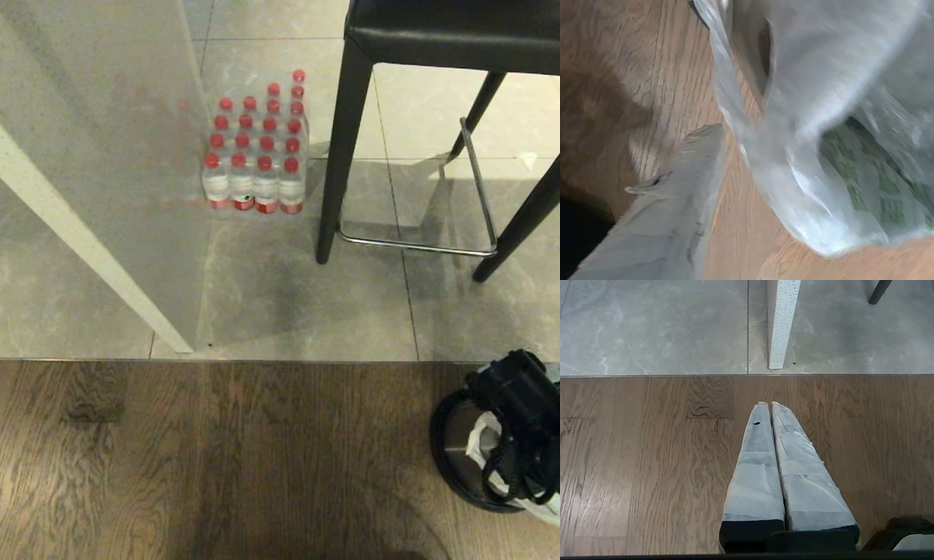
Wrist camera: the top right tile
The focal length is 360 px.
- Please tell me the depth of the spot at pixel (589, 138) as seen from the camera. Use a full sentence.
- Measured from the camera, the spot at pixel (589, 138) is 0.478 m away.
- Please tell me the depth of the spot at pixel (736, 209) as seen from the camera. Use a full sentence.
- Measured from the camera, the spot at pixel (736, 209) is 0.629 m away.
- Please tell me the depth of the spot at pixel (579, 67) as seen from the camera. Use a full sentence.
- Measured from the camera, the spot at pixel (579, 67) is 0.421 m away.
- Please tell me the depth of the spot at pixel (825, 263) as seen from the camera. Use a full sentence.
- Measured from the camera, the spot at pixel (825, 263) is 0.824 m away.
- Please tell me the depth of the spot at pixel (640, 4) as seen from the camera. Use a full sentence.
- Measured from the camera, the spot at pixel (640, 4) is 0.395 m away.
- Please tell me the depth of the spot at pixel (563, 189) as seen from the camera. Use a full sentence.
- Measured from the camera, the spot at pixel (563, 189) is 0.514 m away.
